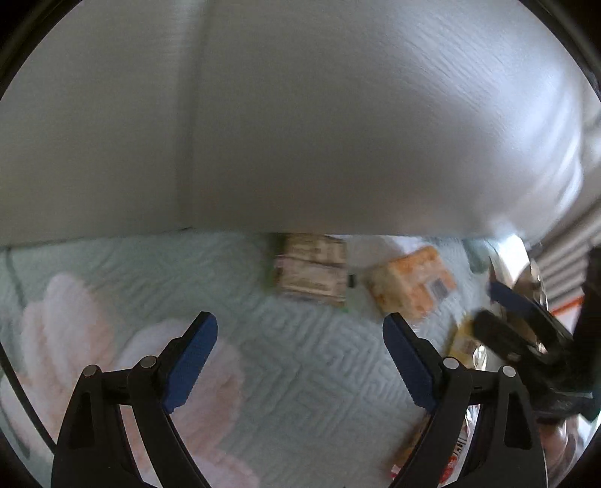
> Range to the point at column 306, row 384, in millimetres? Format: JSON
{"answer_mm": 143}
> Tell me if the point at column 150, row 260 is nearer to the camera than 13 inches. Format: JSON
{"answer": true}
